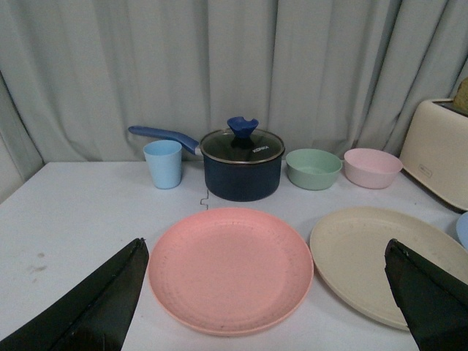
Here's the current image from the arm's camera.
- Which side edge of the frame is the light blue cup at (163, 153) farthest from: left or right?
- right
- Which way should the camera turn, left or right, for the green bowl at (314, 164) to leave the frame before whatever is at the centre of the current view does?
- left
- As a diptych made by cutting this image in two, which panel omits the light blue cup, right or left?
- right
- Which direction, right or left, would you tug the beige plate at (349, 239) to get it farther from the middle of the image?
- right
